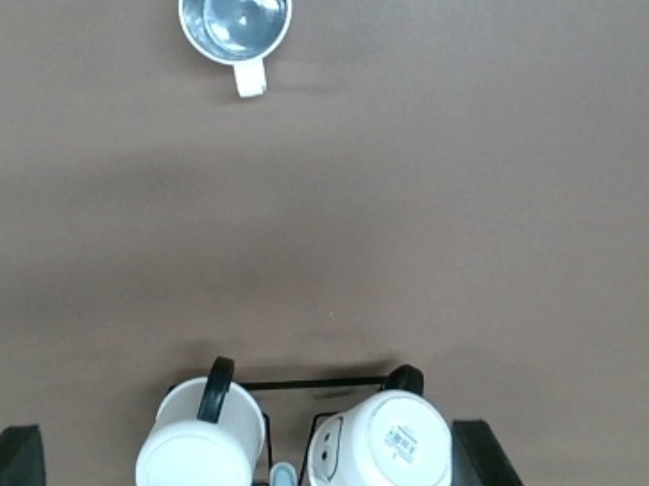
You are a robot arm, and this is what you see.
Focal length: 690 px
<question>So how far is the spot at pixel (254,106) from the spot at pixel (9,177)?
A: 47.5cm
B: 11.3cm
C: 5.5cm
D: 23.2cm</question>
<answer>D</answer>
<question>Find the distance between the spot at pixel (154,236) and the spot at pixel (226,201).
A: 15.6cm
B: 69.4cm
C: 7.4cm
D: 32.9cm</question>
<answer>C</answer>
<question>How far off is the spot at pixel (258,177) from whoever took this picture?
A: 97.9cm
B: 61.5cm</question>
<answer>B</answer>
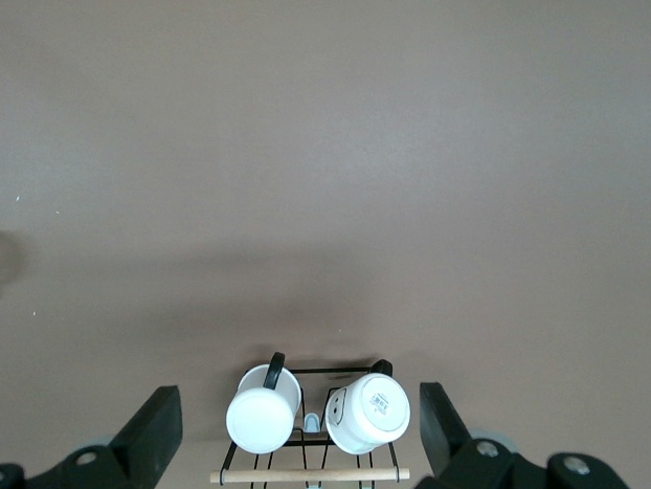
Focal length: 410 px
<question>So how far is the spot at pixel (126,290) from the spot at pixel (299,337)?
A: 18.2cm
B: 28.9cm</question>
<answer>B</answer>
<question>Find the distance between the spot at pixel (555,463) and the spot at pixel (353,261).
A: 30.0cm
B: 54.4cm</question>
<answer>B</answer>
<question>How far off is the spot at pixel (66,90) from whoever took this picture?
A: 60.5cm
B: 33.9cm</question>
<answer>A</answer>
